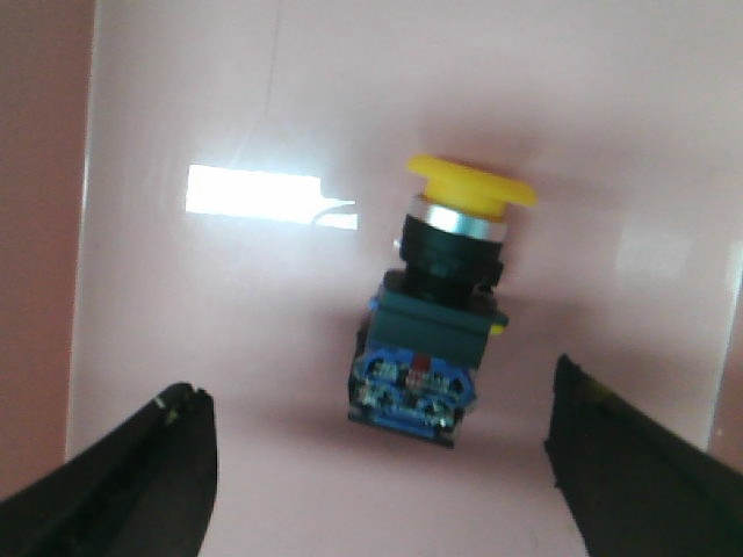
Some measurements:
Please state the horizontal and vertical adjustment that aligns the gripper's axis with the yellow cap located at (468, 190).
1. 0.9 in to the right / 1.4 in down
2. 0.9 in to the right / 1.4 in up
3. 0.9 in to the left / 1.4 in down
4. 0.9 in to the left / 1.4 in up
2. 0.9 in to the right / 1.4 in up
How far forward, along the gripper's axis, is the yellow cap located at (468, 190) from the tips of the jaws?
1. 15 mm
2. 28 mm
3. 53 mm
3. 53 mm
